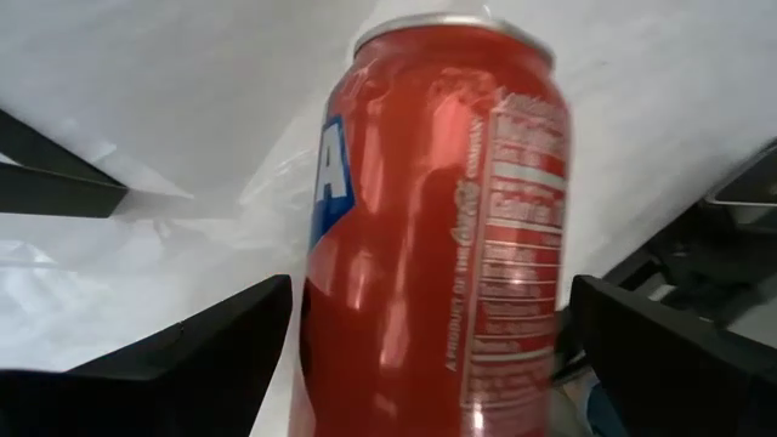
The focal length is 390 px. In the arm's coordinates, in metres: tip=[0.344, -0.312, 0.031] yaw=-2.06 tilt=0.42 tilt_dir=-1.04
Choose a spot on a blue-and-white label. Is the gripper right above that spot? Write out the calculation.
Blue-and-white label: pixel (333, 204)
Spot straight below the gripper: (428, 291)
Error right in the image ≈ -0.027 m
Error up in the image ≈ 0.023 m
Image right, in the arm's axes = (cos(yaw), sin(yaw)) = (cos(-2.06), sin(-2.06)) = (-0.470, -0.883)
Image up, in the arm's axes = (-sin(yaw), cos(yaw)) = (0.883, -0.470)
Move = error right * image right + error up * image up = -0.027 * (-0.470, -0.883) + 0.023 * (0.883, -0.470) = (0.033, 0.013) m
New position = tip + move = (0.344, -0.312) + (0.033, 0.013) = (0.377, -0.299) m
Length of the move = sqrt(0.033^2 + 0.013^2) = 0.035 m
Lined up (within 0.02 m)? 0.035 >= 0.02, so no
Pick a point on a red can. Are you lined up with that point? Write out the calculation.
Red can: pixel (435, 259)
Spot straight below the gripper: (428, 291)
Error right in the image ≈ -0.010 m
Error up in the image ≈ 0.012 m
Image right, in the arm's axes = (cos(yaw), sin(yaw)) = (cos(-2.06), sin(-2.06)) = (-0.470, -0.883)
Image up, in the arm's axes = (-sin(yaw), cos(yaw)) = (0.883, -0.470)
Move = error right * image right + error up * image up = -0.010 * (-0.470, -0.883) + 0.012 * (0.883, -0.470) = (0.015, 0.003) m
New position = tip + move = (0.344, -0.312) + (0.015, 0.003) = (0.359, -0.309) m
Length of the move = sqrt(0.015^2 + 0.003^2) = 0.015 m
Lined up (within 0.02 m)? 0.015 < 0.02, so yes
